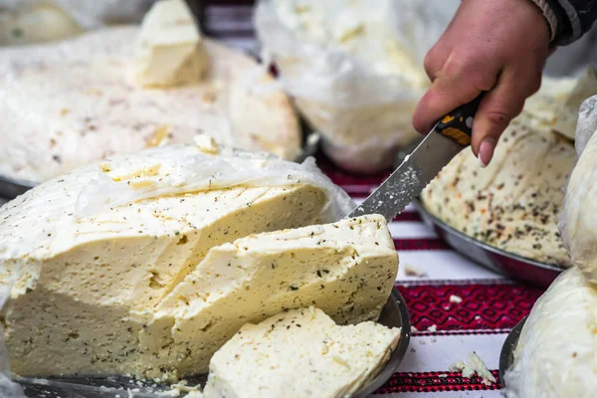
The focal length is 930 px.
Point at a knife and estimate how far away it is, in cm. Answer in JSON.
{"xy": [422, 163], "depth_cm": 78.6}
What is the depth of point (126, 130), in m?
0.966
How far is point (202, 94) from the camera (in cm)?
107.7
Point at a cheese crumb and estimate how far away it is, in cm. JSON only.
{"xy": [474, 368], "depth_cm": 73.9}
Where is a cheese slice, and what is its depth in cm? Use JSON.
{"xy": [274, 286], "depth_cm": 68.8}
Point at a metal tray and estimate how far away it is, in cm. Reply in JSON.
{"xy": [493, 254], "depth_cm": 83.5}
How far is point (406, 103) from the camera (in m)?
1.035
